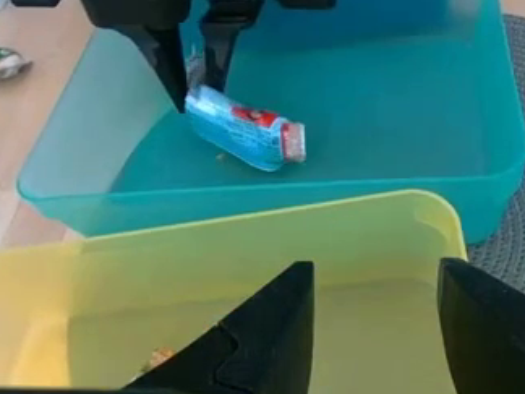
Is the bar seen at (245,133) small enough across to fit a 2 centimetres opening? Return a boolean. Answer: false
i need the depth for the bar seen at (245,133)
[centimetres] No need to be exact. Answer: The camera is 31 centimetres from the bar seen at (245,133).
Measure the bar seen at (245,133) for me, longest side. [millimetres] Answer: It's about 80 millimetres long.
